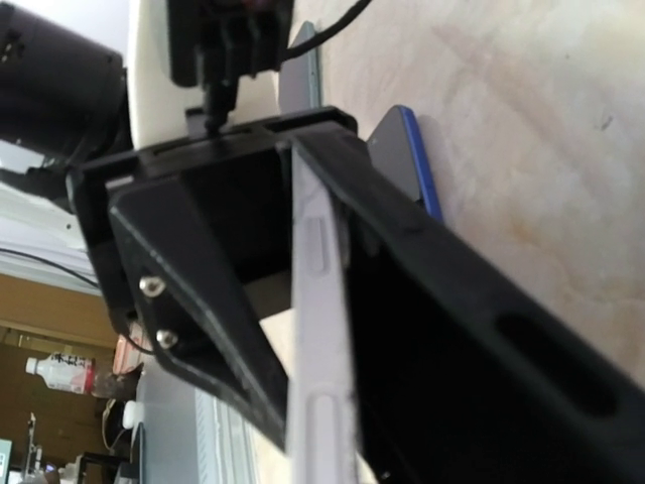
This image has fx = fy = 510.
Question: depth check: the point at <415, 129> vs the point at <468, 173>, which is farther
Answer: the point at <415, 129>

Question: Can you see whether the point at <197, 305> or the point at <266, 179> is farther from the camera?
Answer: the point at <266, 179>

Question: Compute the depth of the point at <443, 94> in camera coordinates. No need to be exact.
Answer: roughly 243 mm

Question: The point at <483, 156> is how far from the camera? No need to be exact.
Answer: roughly 205 mm

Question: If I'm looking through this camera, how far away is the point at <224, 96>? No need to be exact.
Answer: roughly 155 mm

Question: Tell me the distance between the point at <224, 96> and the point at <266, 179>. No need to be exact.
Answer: roughly 30 mm

